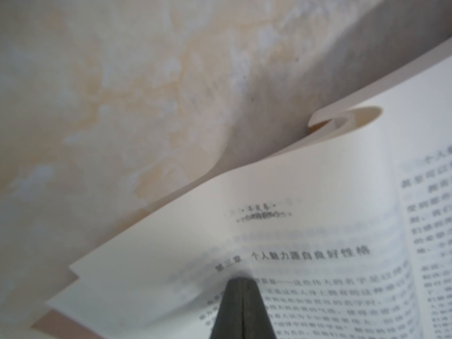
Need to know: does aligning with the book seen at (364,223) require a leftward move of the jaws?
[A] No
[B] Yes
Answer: [A] No
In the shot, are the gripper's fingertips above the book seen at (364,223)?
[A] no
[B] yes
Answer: [A] no
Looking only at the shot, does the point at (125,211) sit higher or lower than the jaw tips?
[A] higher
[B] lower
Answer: [A] higher
